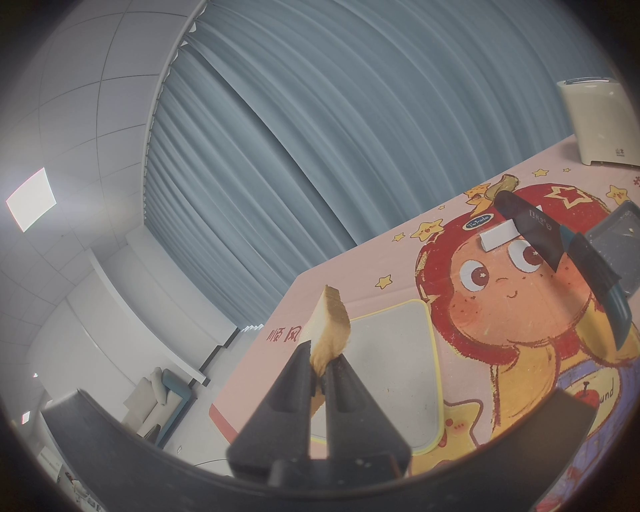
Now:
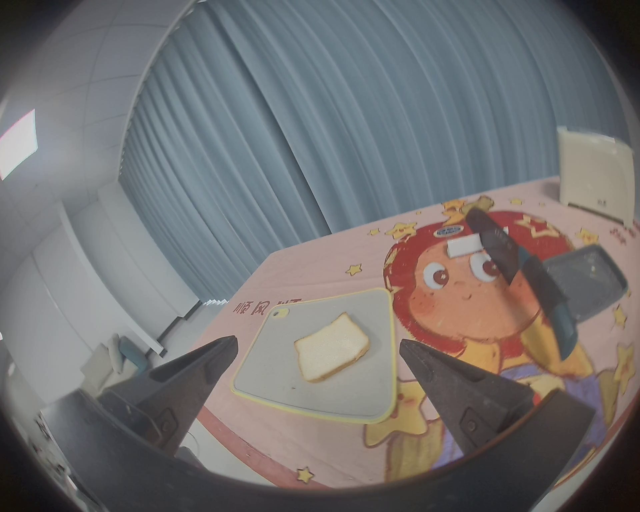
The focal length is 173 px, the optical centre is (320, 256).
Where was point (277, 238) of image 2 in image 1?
[303, 257]
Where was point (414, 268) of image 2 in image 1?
[449, 270]
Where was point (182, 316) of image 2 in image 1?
[222, 344]
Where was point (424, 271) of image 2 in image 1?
[460, 272]
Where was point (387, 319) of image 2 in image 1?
[427, 335]
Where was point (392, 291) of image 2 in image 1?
[428, 301]
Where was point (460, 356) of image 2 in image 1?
[513, 367]
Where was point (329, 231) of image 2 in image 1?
[354, 243]
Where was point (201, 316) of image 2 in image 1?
[240, 343]
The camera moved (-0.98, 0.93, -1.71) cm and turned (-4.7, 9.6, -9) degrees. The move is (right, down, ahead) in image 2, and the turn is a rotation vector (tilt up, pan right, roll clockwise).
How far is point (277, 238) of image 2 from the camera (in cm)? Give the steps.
Match in image 1: (303, 257)
Lens distortion: small
Corrected for the turn = (303, 257) rotated by (4.7, -9.6, 9) degrees = (274, 238)
Parallax in x = 274 − 277 = -3 px, too small to triangulate
Estimated depth ≈ 133.2 cm
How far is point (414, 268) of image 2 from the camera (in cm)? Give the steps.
Match in image 1: (449, 270)
Lens distortion: too large to triangulate
Estimated depth ≈ 27.9 cm
